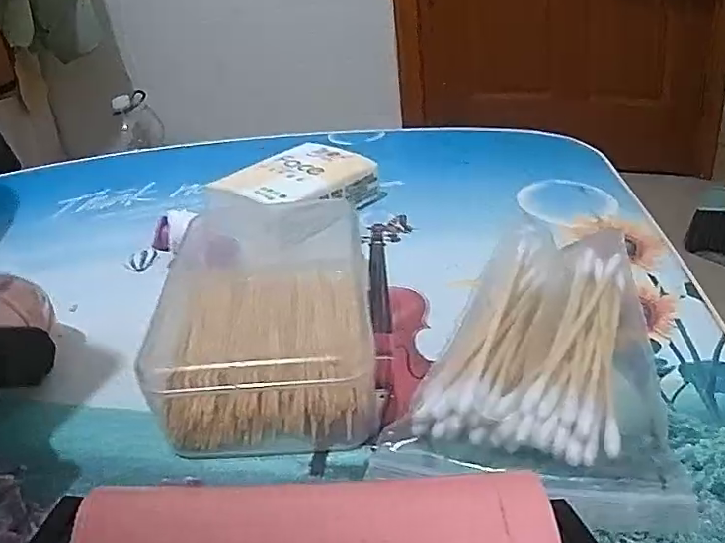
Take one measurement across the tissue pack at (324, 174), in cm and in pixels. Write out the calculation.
Physical span ≈ 6.4 cm
Endpoints: (236, 171), (378, 176)
Apparent span = √((378 - 236)² + (176 - 171)²) = 142 px
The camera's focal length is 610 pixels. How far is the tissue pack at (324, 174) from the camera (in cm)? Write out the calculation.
Distance = focal length · physical span / apparent span = 610 · 6.4 / 142 = 27.5 cm
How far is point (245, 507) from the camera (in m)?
0.104
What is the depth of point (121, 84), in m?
1.507
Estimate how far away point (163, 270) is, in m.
0.246
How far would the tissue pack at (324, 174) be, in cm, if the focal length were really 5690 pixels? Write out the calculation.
Distance = focal length · physical span / apparent span = 5690 · 6.4 / 142 = 256.5 cm
